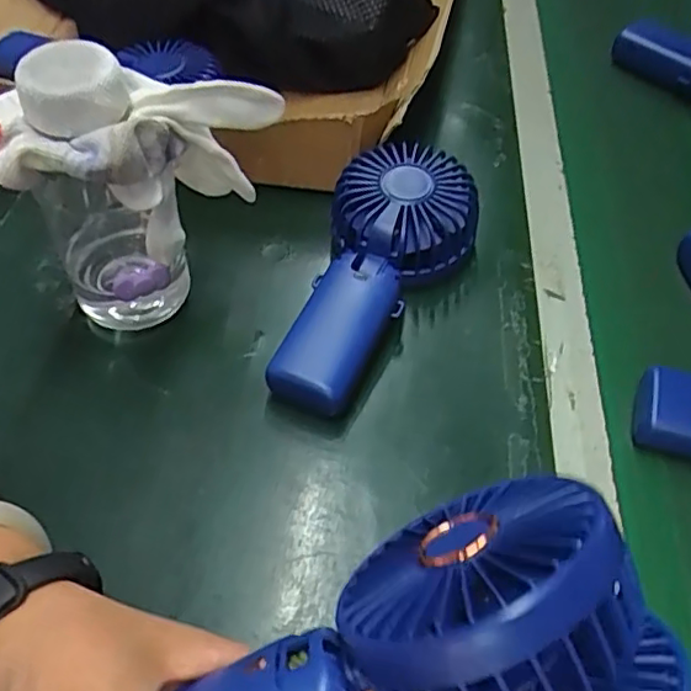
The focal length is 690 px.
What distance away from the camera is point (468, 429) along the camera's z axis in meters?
0.35

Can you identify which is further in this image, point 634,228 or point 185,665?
point 634,228

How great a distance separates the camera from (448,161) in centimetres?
41.1

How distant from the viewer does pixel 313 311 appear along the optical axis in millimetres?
373

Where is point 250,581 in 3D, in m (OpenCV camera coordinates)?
(-0.043, 0.107, 0.308)

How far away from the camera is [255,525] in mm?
323

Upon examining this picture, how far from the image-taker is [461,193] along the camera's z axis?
0.40 m

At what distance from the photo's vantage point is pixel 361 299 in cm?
36.8

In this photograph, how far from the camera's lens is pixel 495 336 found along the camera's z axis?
1.301ft

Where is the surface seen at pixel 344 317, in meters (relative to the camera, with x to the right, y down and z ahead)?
(-0.001, -0.015, 0.364)

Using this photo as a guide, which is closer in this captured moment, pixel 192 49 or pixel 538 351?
pixel 538 351

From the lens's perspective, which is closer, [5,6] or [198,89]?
[198,89]

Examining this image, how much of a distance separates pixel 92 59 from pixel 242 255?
0.16 meters

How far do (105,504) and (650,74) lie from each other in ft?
1.73

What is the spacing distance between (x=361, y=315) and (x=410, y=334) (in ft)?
0.18

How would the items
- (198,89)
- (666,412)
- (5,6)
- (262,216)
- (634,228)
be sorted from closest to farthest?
(198,89)
(666,412)
(262,216)
(5,6)
(634,228)

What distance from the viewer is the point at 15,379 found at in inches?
14.74

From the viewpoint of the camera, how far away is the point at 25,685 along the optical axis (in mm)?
210

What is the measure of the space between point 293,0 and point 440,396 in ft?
1.03

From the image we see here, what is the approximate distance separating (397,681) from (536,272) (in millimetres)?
294

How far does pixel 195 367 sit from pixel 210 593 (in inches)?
4.95

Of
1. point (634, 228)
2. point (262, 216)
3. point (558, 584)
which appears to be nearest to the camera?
point (558, 584)

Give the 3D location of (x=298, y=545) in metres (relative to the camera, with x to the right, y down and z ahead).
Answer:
(-0.022, 0.093, 0.319)
